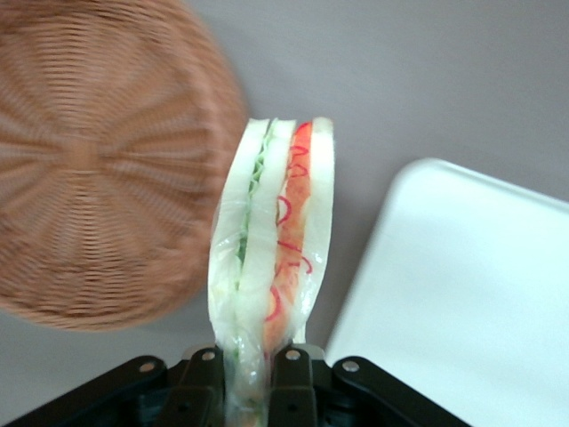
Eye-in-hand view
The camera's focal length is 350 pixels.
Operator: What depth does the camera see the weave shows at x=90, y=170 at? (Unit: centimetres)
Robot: 30.0 centimetres
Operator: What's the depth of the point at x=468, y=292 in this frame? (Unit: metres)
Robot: 0.322 metres
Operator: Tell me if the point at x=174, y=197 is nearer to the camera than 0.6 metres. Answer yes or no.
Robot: yes
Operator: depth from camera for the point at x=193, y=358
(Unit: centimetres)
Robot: 11.6 centimetres
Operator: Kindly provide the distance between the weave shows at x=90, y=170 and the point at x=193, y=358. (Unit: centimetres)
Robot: 24.8 centimetres
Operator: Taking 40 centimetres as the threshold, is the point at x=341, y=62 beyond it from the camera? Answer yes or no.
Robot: no
